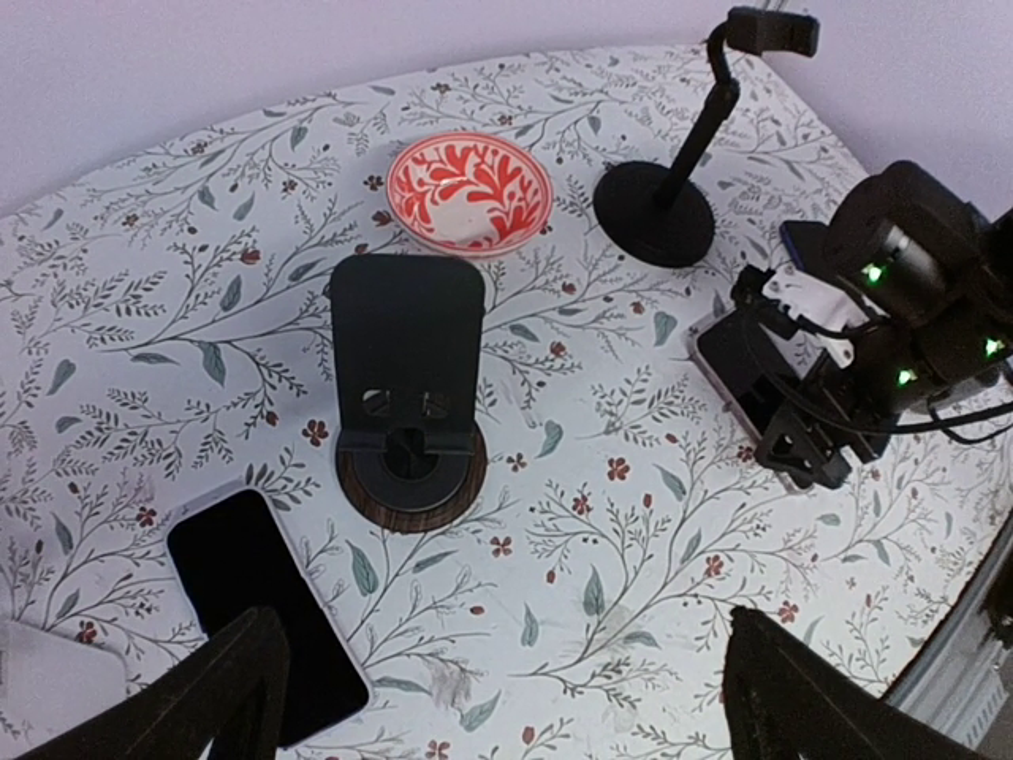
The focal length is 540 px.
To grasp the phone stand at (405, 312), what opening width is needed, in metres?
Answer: 0.067m
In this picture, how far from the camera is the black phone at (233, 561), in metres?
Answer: 0.274m
